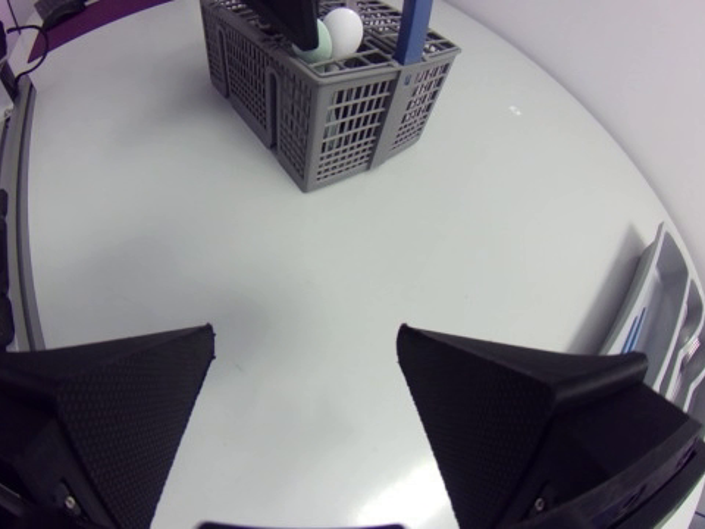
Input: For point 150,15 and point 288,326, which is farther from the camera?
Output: point 150,15
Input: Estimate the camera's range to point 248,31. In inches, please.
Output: 7.6
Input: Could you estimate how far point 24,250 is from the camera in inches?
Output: 7.5
